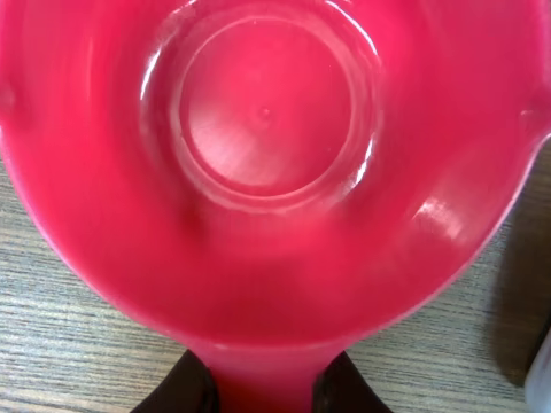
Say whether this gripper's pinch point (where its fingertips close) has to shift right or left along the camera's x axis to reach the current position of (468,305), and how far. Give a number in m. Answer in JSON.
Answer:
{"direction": "right", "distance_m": 0.064}

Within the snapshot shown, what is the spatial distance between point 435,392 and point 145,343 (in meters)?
0.096

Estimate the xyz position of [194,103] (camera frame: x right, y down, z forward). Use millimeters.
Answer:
(-21, -27, 98)

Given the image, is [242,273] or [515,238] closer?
[242,273]

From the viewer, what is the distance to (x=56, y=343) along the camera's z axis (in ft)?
0.371

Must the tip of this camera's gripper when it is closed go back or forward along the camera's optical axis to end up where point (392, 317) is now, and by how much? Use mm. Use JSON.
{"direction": "back", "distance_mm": 23}

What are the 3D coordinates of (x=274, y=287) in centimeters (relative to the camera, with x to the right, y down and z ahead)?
(0.0, 1.9, 8.9)

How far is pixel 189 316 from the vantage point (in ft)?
0.243

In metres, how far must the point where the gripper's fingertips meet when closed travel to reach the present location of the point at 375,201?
0.046

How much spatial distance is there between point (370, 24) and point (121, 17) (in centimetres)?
6.1

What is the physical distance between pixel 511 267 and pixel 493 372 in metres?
0.037

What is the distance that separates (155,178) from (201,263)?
0.025 metres

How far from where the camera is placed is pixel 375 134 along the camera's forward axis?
0.334 ft

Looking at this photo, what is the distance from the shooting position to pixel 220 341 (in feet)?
0.226

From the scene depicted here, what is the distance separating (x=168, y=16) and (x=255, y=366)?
0.272 feet

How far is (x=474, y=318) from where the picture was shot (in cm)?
11.9

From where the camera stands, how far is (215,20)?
0.094m

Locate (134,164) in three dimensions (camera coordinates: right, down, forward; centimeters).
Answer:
(-3.5, -1.0, 9.2)

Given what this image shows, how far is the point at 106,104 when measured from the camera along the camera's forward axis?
87 millimetres

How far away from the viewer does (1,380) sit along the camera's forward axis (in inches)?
4.50

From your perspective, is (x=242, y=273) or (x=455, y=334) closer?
(x=242, y=273)

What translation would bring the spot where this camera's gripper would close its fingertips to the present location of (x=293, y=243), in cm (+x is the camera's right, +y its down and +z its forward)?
(0.7, -2.4, 0.6)

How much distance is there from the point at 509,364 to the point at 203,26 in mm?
140

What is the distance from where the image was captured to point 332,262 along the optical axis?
0.093 metres
